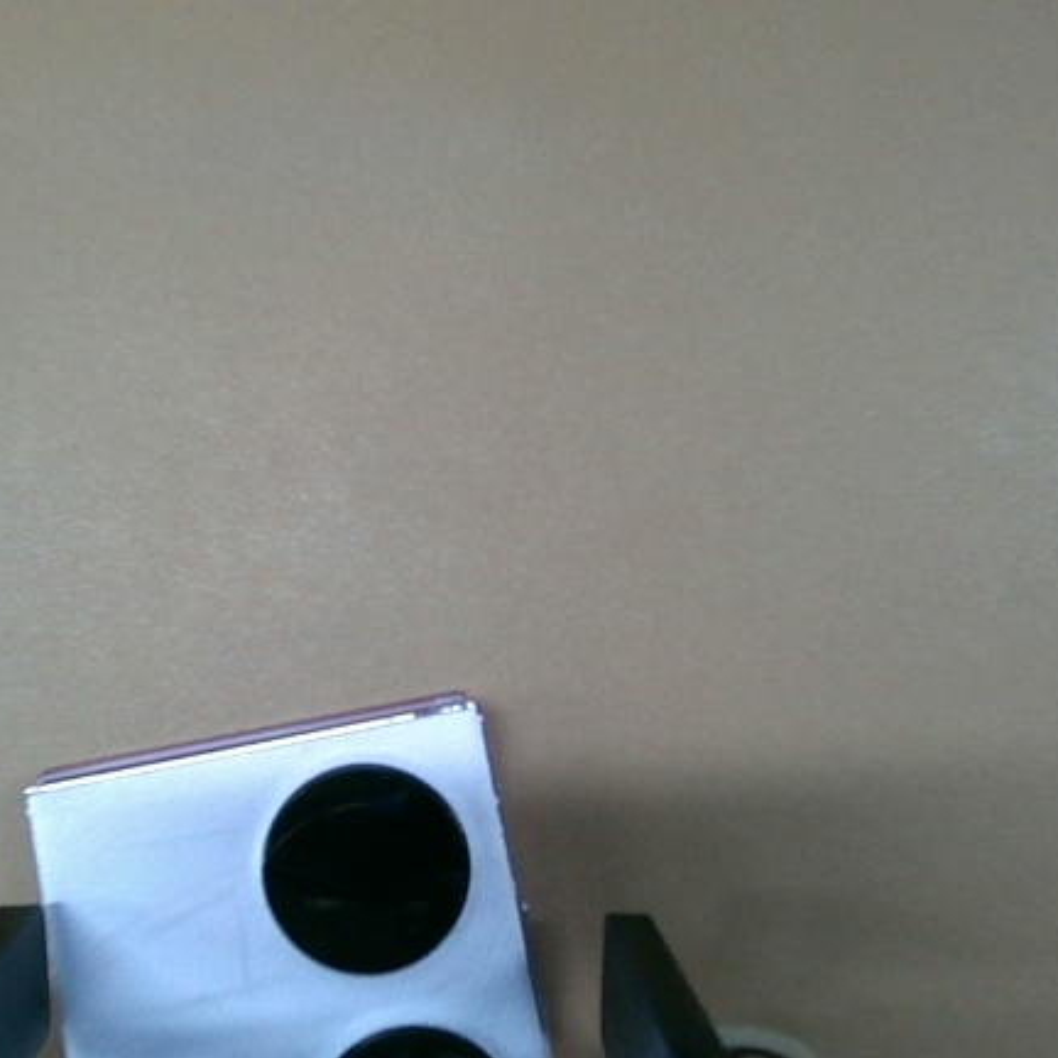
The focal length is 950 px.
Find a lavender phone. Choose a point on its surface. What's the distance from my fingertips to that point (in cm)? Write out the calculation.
Where the fingertips would meet: at (333, 936), depth: about 16.4 cm
Lavender phone: at (304, 919), depth: about 14.3 cm
Forward = object depth - fingertip depth = 14.3 - 16.4 = -2.1 cm
Right of the fingertips: about -0.3 cm
Down from the fingertips: about -1.0 cm
Total distance = sqrt(forward^2 + right^2 + down^2) = sqrt((-2.1)^2 + (-0.3)^2 + (-1.0)^2) = 2.3 cm
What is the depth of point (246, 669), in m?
0.168
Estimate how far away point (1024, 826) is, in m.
0.161
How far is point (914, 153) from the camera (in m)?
0.175
